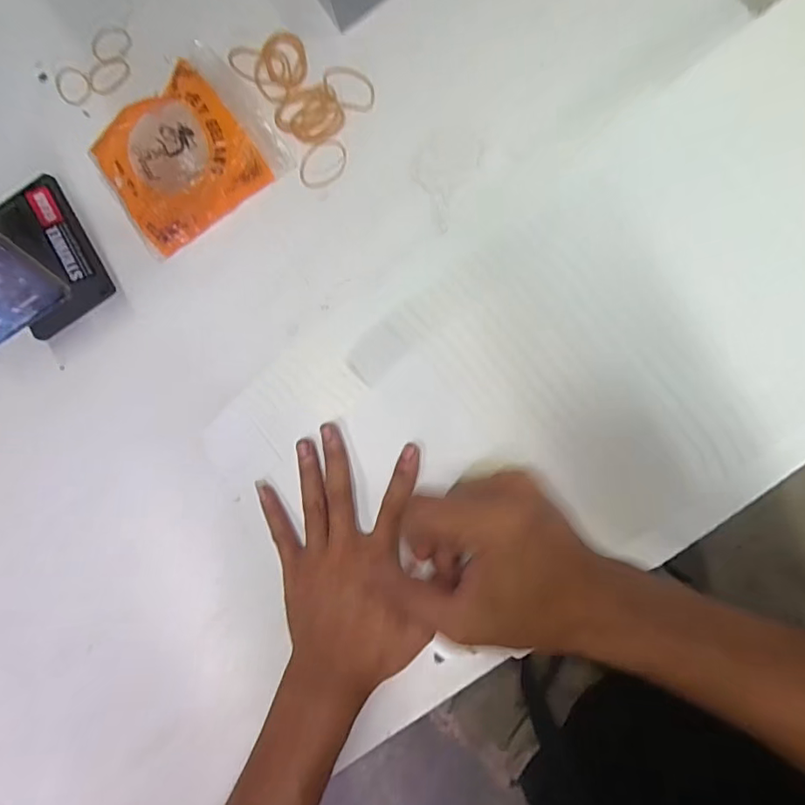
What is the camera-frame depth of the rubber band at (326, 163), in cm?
39.1
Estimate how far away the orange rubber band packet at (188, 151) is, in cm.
38.5
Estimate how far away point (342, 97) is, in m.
0.386
